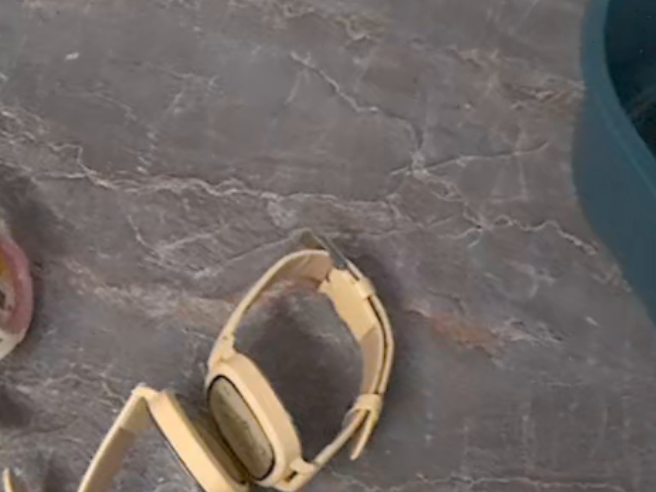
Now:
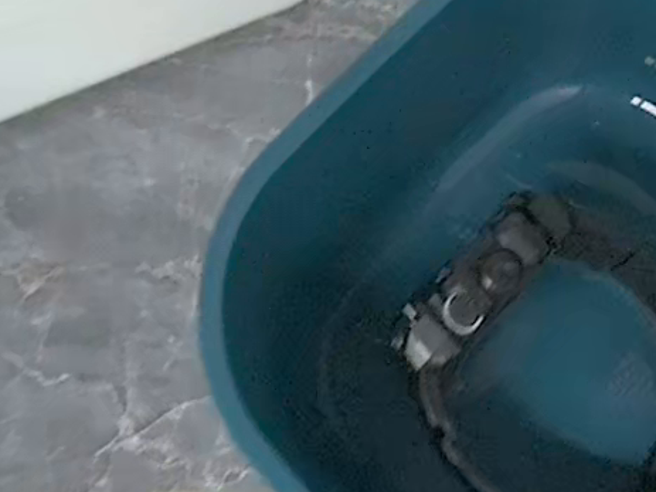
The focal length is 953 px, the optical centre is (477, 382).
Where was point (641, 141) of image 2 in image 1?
out of view
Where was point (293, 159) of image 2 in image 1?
out of view
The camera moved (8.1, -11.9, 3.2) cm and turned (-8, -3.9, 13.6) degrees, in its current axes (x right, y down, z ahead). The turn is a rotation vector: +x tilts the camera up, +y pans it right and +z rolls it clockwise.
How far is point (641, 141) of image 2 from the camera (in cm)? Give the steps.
Same point in image 1: out of view, so can't triangulate
Depth ≈ 28.4 cm
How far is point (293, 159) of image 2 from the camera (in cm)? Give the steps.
Same point in image 1: out of view, so can't triangulate
Depth ≈ 21.8 cm
